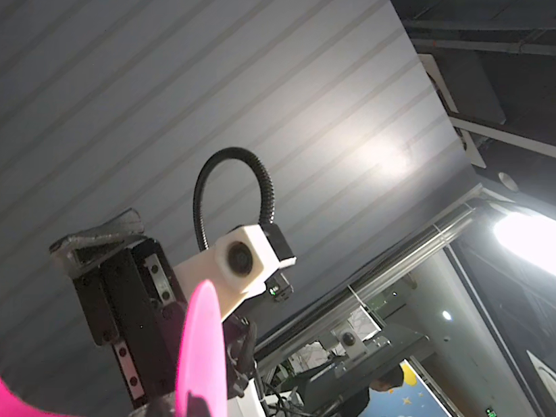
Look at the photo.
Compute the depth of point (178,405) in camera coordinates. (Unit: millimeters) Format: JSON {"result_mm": 89}
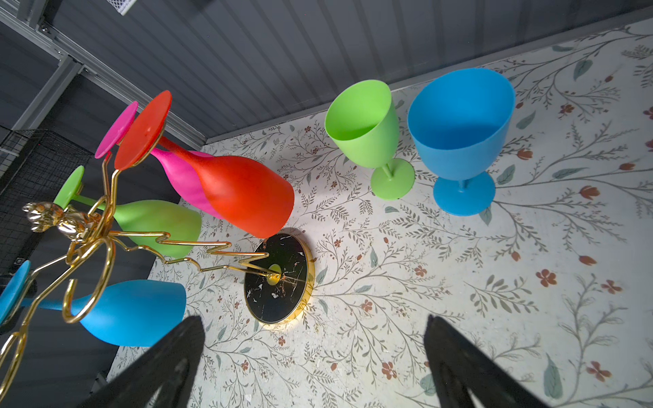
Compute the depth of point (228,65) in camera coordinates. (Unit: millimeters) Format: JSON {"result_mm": 560}
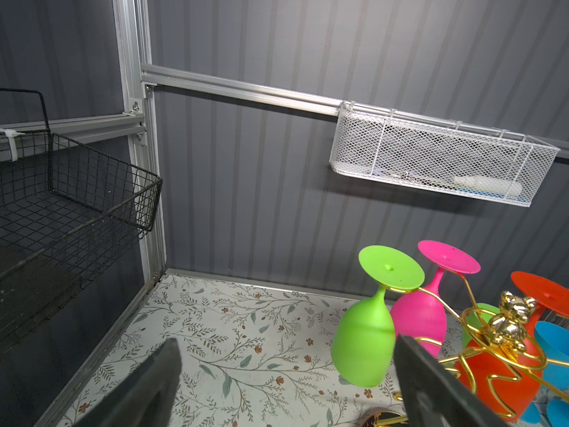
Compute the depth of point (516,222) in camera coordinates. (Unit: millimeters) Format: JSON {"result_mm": 607}
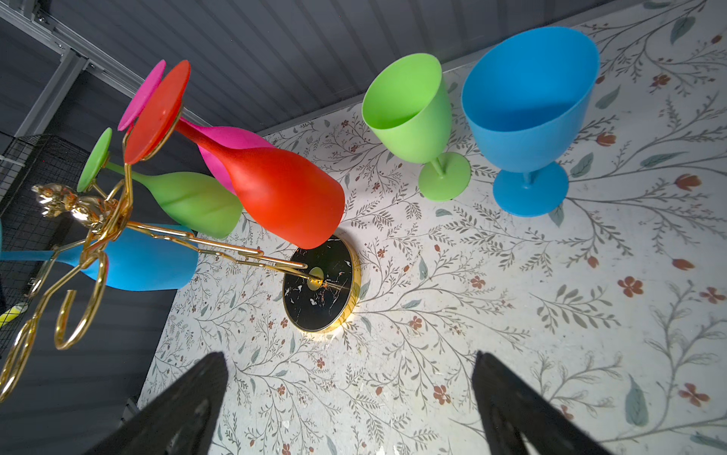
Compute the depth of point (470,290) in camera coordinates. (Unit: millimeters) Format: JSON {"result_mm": 307}
